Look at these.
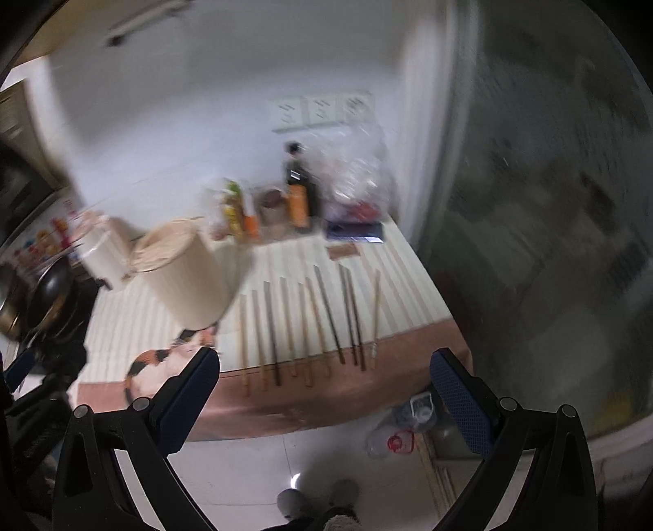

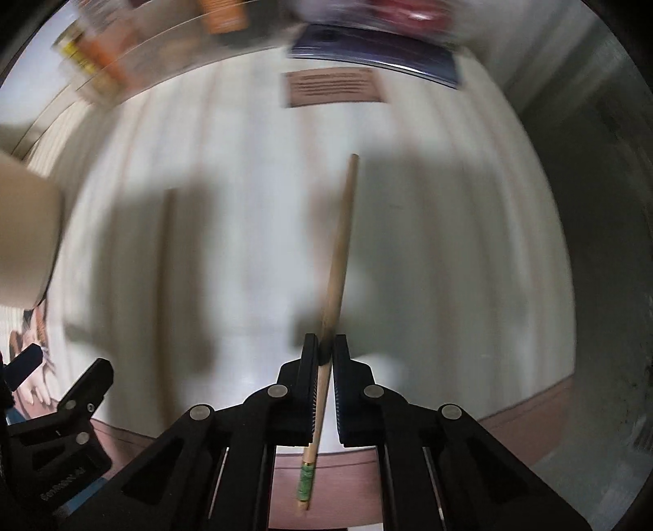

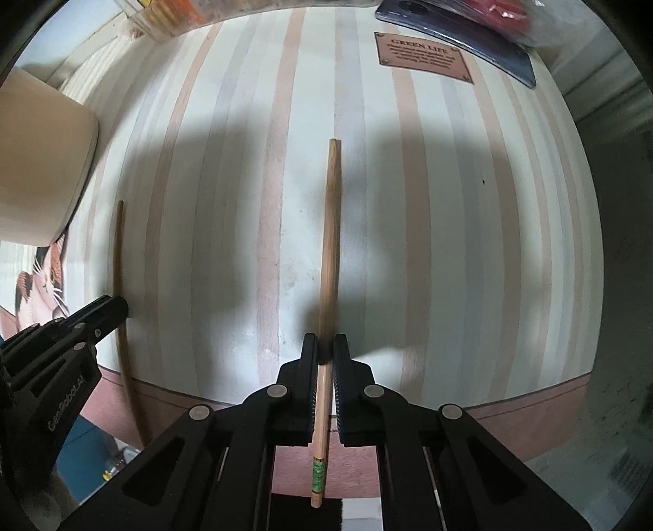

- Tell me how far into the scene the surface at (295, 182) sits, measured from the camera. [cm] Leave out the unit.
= 12.9
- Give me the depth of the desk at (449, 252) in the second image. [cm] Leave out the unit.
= 11.8
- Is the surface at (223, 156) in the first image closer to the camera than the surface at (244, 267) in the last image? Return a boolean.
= False
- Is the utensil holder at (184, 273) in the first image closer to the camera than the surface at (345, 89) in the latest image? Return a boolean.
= False
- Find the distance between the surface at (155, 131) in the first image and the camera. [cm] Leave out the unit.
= 45.5
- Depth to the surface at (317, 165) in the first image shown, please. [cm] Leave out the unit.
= 60.4
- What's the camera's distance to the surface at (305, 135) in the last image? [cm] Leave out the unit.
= 12.8
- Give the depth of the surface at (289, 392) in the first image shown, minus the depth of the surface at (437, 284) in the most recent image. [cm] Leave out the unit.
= 29.4
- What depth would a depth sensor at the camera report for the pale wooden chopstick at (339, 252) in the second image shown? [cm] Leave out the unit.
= 11.9
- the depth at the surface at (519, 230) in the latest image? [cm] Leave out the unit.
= 12.2
